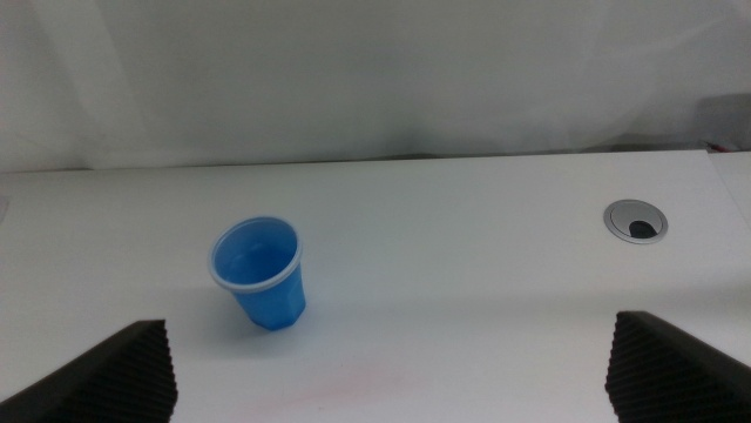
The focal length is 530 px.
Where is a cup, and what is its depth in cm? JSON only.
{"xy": [256, 252], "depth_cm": 44.4}
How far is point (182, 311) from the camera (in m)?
0.47
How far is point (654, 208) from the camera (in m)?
0.51
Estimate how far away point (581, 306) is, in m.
0.44
